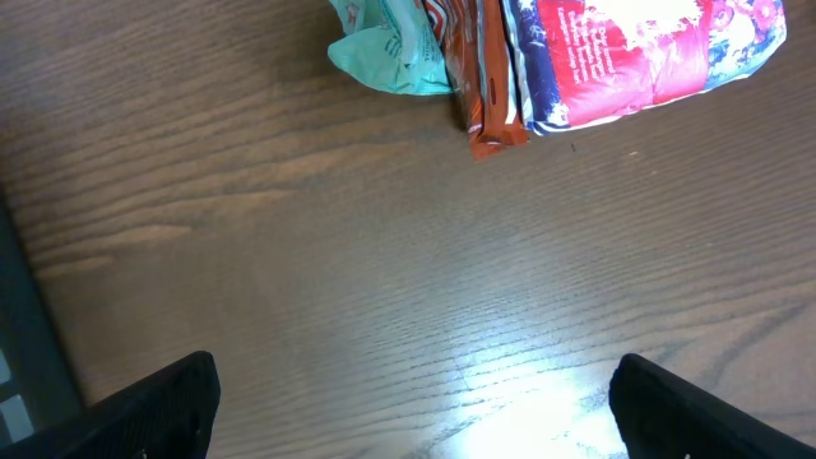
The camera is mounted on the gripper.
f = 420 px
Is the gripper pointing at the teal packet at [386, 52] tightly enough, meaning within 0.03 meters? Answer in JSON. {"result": false}
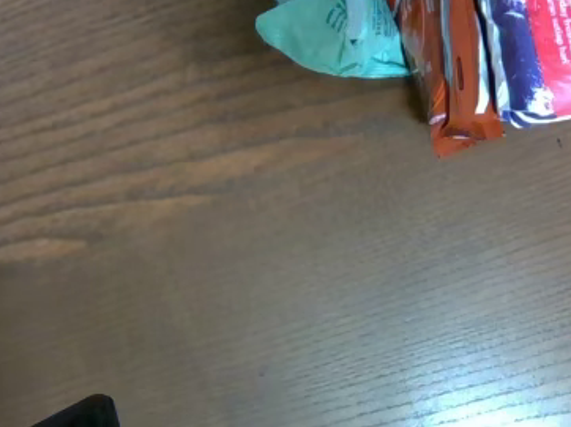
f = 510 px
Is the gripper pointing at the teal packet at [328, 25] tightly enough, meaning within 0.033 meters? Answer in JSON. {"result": false}
